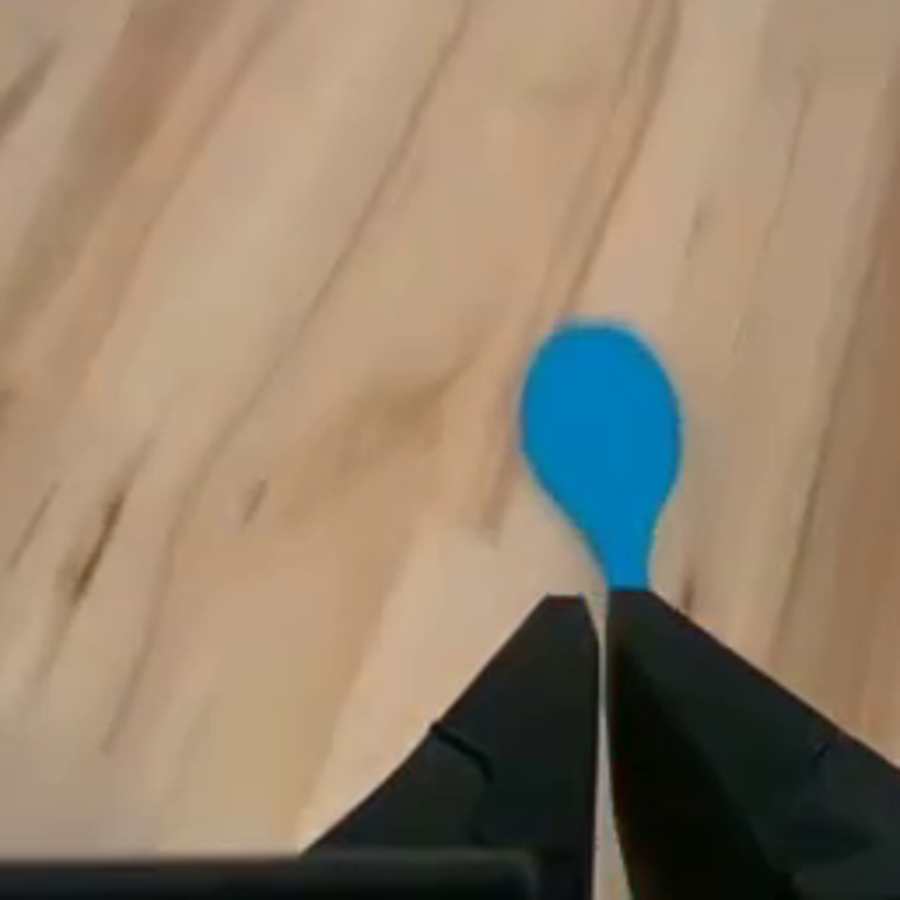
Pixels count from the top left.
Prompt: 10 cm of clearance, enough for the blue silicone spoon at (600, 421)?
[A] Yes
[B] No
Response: A

